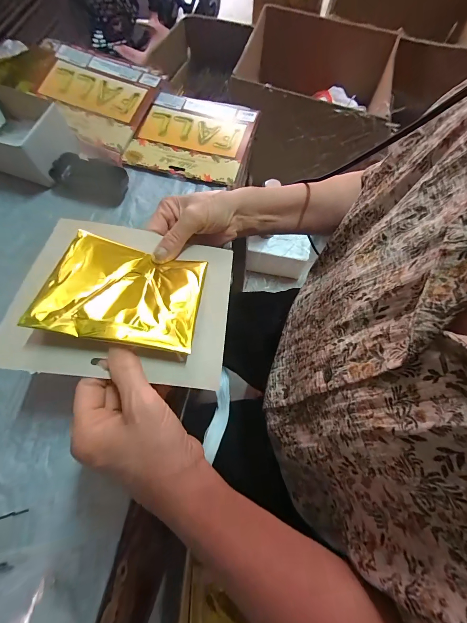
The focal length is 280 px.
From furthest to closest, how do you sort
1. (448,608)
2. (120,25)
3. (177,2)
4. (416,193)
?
1. (177,2)
2. (120,25)
3. (416,193)
4. (448,608)

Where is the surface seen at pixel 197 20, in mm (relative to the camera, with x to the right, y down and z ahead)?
(-132, -1137, 1037)

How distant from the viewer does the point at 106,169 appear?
1.412 ft

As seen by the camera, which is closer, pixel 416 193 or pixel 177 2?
pixel 416 193

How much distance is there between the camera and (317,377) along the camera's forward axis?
11.14 inches

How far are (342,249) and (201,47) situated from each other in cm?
137.7

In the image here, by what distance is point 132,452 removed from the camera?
0.206 metres

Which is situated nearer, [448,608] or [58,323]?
[448,608]

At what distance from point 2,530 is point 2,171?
1.559 ft

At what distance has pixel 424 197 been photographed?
0.226 m

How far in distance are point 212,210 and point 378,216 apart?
188 millimetres

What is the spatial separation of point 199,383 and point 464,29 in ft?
6.056

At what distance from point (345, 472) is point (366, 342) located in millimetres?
107

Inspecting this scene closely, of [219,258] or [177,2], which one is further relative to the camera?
[177,2]

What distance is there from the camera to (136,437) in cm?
21.0

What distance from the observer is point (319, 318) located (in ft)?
1.038

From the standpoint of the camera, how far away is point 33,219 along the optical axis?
427 millimetres

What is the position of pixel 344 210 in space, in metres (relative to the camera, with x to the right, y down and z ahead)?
(0.154, -0.141, 0.374)

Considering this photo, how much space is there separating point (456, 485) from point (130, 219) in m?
0.454

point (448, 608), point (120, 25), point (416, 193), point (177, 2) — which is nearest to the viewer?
point (448, 608)

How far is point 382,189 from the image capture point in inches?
11.69

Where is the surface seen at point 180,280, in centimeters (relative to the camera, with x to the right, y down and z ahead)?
(-5.2, -3.4, 29.3)

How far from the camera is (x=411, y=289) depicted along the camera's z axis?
205mm
